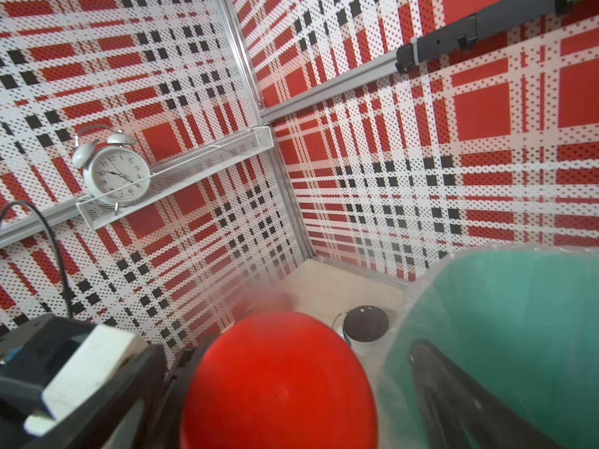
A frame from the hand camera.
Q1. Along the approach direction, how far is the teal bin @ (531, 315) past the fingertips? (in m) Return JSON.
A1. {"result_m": 0.116}

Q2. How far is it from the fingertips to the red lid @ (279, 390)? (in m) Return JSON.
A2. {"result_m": 0.016}

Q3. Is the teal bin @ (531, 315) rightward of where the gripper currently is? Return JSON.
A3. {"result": true}

